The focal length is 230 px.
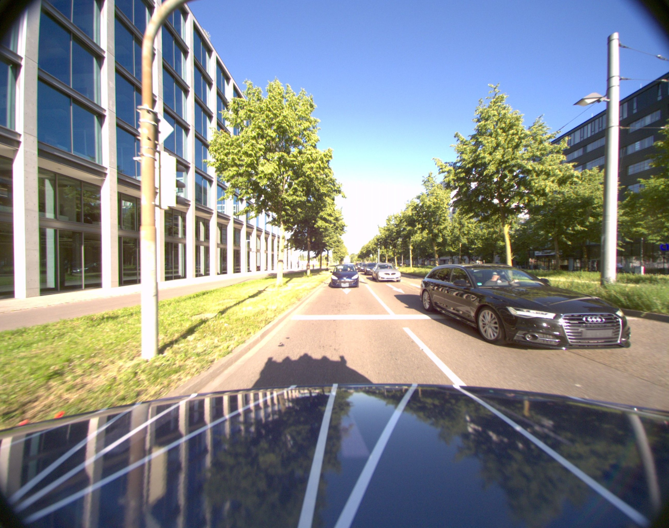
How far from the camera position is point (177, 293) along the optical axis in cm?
1384

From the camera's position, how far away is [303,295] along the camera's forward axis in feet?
35.4

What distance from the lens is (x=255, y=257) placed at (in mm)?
36788

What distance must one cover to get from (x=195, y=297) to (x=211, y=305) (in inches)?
137

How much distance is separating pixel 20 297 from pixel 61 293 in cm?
332

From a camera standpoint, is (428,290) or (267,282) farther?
(267,282)

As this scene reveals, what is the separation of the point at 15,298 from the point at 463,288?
1808 centimetres

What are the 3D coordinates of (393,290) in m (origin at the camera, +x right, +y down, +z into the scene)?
(3.30, 1.39, 13.46)

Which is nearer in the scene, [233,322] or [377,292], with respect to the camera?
[233,322]

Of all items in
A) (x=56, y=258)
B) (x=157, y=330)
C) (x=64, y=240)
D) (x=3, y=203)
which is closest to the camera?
(x=157, y=330)

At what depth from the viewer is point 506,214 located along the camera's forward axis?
12.4 m

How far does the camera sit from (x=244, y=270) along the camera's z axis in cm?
3311

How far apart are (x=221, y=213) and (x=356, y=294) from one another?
21838 mm

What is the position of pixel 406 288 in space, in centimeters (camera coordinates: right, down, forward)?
(439, 137, 1453)

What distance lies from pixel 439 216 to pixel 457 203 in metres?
7.79

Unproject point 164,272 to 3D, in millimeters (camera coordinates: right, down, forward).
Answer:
(-13520, 503, 18517)

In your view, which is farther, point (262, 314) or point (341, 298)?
point (341, 298)

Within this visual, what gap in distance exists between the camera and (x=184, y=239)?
2370 cm

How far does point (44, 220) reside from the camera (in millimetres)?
12763

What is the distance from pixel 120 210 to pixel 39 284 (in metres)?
7.90

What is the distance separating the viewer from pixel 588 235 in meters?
29.8

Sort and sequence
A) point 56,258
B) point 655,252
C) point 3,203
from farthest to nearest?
point 655,252
point 3,203
point 56,258

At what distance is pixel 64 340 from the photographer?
529 centimetres
